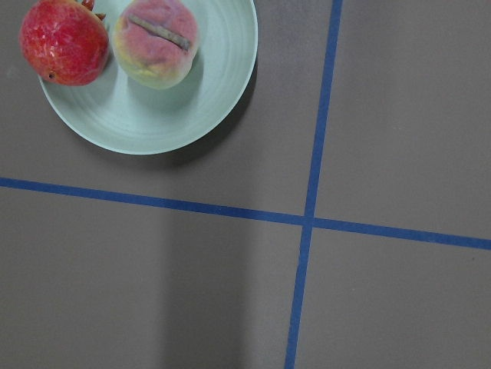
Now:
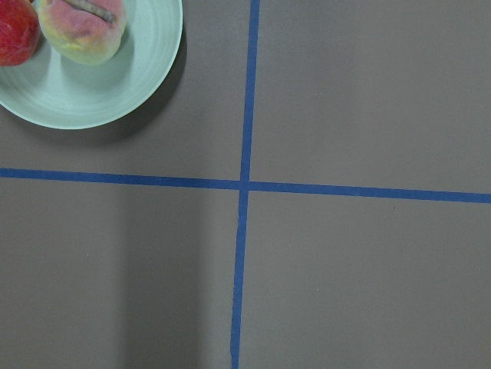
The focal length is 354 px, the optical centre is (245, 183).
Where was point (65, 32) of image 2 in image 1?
[139, 59]
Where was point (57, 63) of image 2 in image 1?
[124, 83]
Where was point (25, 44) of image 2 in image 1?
[95, 66]
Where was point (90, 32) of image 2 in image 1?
[164, 60]
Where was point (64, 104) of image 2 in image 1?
[128, 126]
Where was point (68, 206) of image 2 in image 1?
[126, 229]
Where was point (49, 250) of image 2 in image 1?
[105, 271]
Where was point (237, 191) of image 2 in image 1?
[300, 227]
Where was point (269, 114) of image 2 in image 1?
[341, 147]
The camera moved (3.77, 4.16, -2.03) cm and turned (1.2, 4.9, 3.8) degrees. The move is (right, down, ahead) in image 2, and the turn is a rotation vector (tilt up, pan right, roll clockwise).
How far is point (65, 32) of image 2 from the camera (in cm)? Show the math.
Match in image 1: (139, 59)
Lens distortion: small
With the camera's turn undone = (139, 59) rotated by (-1.2, -4.9, -3.8) degrees = (98, 72)
Shift in y = 72 − 32 = 40 px
Pixels from centre = 72 − 183 = -111 px
Depth = (focal length × move down − pixels from centre × move ahead) / shift = (354 × 4.16 − (-111) × (-2.03)) / 40 = (1472.64 − 225.33) / 40 = 1247.31 / 40 = 31.2 cm
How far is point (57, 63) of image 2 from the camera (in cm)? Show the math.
Match in image 1: (124, 83)
Lens distortion: small
With the camera's turn undone = (124, 83) rotated by (-1.2, -4.9, -3.8) degrees = (83, 97)
Shift in y = 97 − 63 = 34 px
Pixels from centre = 97 − 183 = -86 px
Depth = (focal length × move down − pixels from centre × move ahead) / shift = (354 × 4.16 − (-86) × (-2.03)) / 34 = (1472.64 − 174.58) / 34 = 1298.06 / 34 = 38.2 cm
